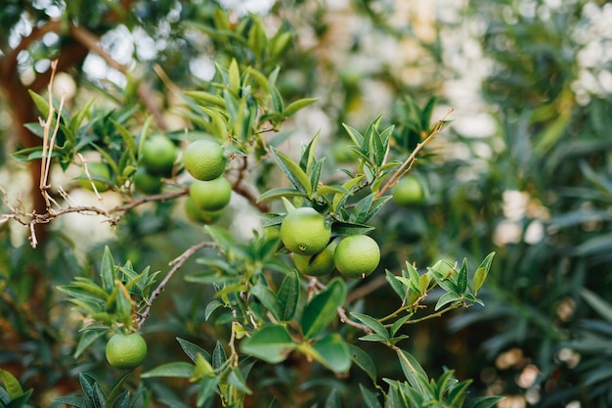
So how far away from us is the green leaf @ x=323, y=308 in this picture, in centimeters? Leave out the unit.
52.8
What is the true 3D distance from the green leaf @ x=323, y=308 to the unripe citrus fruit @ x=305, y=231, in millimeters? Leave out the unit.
67
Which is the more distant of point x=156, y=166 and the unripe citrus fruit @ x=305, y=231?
point x=156, y=166
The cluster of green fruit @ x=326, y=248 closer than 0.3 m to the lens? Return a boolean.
False
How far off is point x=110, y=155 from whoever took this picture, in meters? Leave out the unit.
0.740
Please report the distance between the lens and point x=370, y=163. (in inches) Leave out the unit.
24.3
